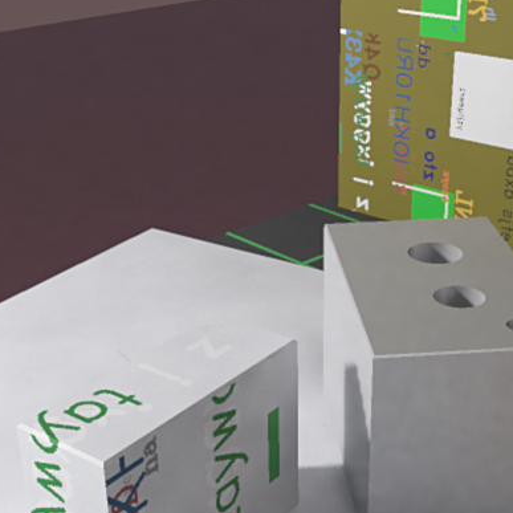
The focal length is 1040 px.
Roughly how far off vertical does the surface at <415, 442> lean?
0 deg.
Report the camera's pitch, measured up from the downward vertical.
67 deg.
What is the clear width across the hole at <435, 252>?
1.6 cm.
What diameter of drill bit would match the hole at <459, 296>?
1.4 cm.
